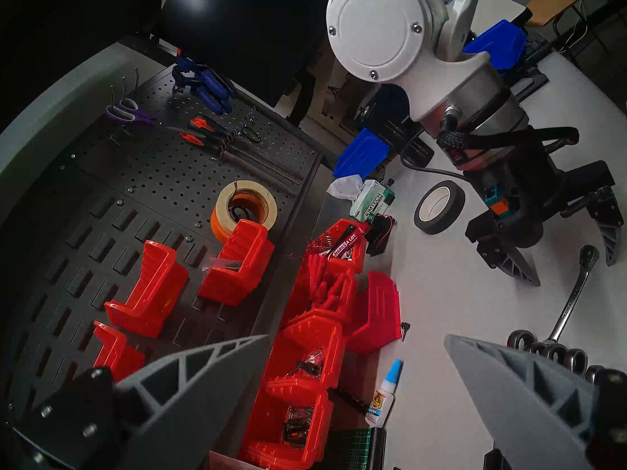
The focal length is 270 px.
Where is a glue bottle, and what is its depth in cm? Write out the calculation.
Pixel: (379, 407)
Edges: (372, 426), (399, 359)
Size in the image = √((399 − 372)² + (426 − 359)²) = 72 px
Real size ≈ 10.8 cm
Distance = focal length × real size / size in the image = 270 × 10.8 / 72 = 40.5 cm
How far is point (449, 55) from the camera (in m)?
0.18
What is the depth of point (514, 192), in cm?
20.4
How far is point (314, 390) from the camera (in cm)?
37.7
